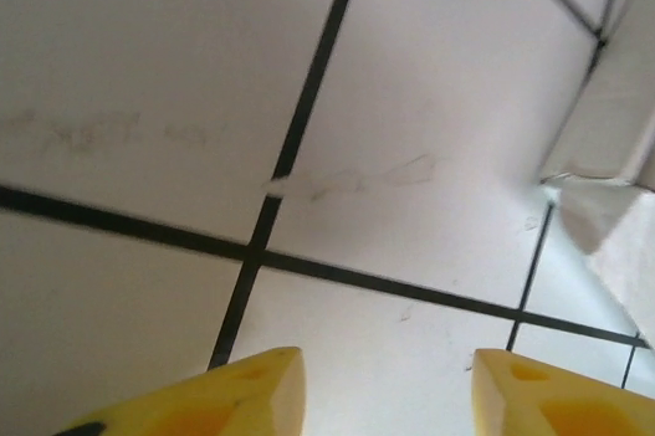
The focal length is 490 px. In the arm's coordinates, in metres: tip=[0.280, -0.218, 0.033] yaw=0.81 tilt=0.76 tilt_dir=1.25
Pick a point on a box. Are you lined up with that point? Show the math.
Box: at (654, 128)
Where the gripper would land if lowered straight down: (313, 327)
Offset right in the picture ≈ 0.098 m
Offset up in the picture ≈ 0.044 m
Picture right, in the arm's axes = (cos(yaw), sin(yaw)) = (cos(0.81), sin(0.81)) = (0.689, 0.724)
Picture up, in the arm's axes = (-sin(yaw), cos(yaw)) = (-0.724, 0.689)
Move = offset right * picture right + offset up * picture up = 0.098 * (0.689, 0.724) + 0.044 * (-0.724, 0.689) = (0.036, 0.101) m
New position = tip + move = (0.280, -0.218) + (0.036, 0.101) = (0.316, -0.117) m
Length of the move = sqrt(0.036^2 + 0.101^2) = 0.107 m
Lined up (within 0.02 m)? 0.107 >= 0.02, so no
